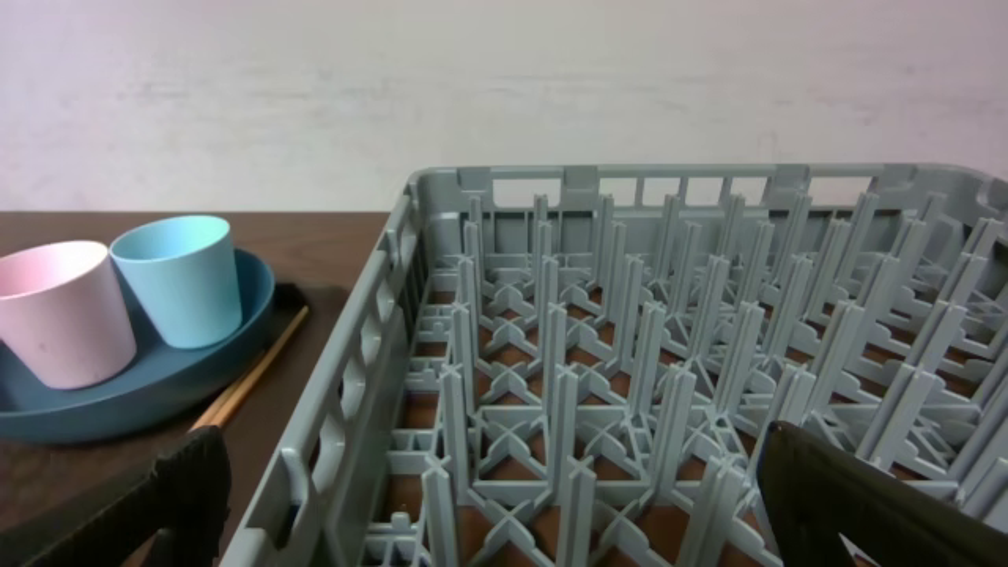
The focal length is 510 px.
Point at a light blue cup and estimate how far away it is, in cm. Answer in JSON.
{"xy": [183, 262], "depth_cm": 33.6}
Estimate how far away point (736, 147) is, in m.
0.56
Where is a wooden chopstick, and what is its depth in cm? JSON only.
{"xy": [232, 396], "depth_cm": 33.6}
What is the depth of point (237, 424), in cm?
32.5
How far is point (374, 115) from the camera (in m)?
0.57
